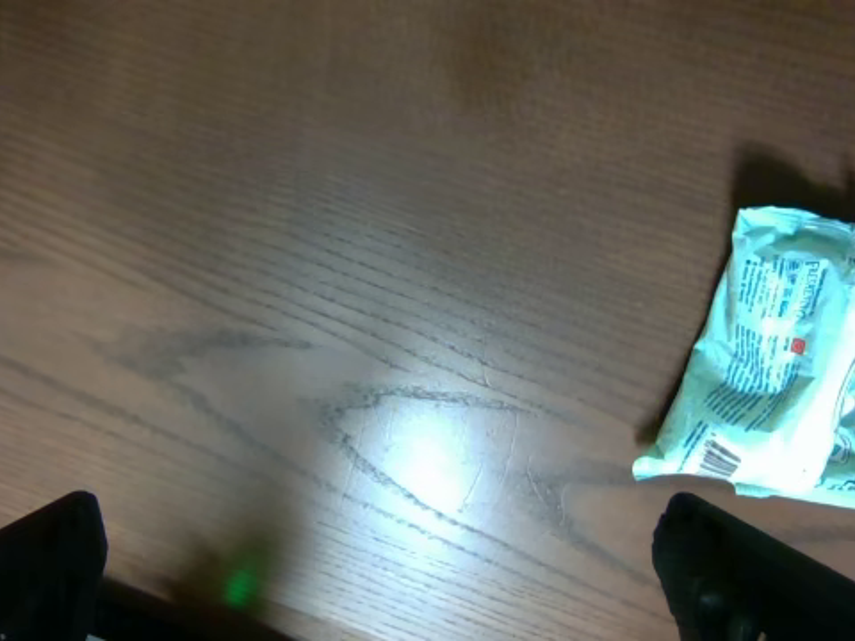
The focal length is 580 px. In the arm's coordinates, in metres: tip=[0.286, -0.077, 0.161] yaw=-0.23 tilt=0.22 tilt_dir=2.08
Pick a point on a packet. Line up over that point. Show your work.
Packet: at (823, 285)
Spot straight below the gripper: (431, 284)
Gap right in the picture ≈ 0.139 m
Gap up in the picture ≈ 0.015 m
Picture right, in the arm's axes = (cos(yaw), sin(yaw)) = (cos(-0.23), sin(-0.23)) = (0.974, -0.228)
Picture up, in the arm's axes = (-sin(yaw), cos(yaw)) = (0.228, 0.974)
Move = gap right × picture right + gap up × picture up = 0.139 × (0.974, -0.228) + 0.015 × (0.228, 0.974) = (0.139, -0.017) m
Target = tip + move = (0.286, -0.077) + (0.139, -0.017) = (0.425, -0.094) m
Length of the move = √(0.139² + (-0.017)²) = 0.140 m
Already lined up (within 0.02 m)? 0.140 ≥ 0.02, so no
